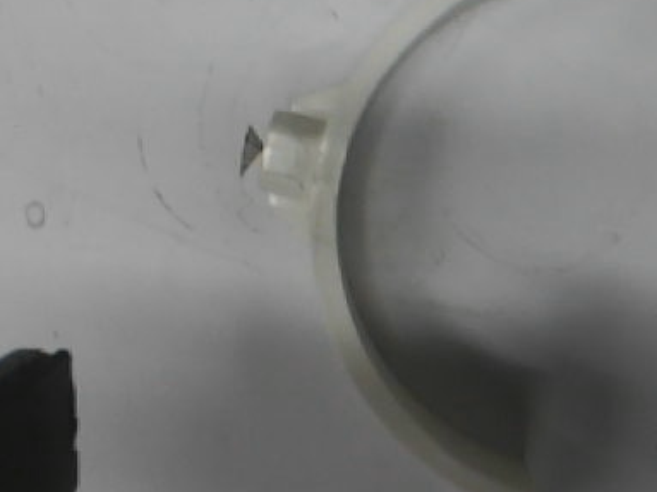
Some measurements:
From where the picture was taken, pixel 253,4 is about 8 inches away.
The extra depth of pixel 385,419 over pixel 11,444 is 4 inches.
The camera's distance to pixel 654,258 comes out to 8 inches.
In this image, the depth of pixel 196,45 is roughly 8 inches.
The camera is separated from pixel 16,367 by 4 inches.
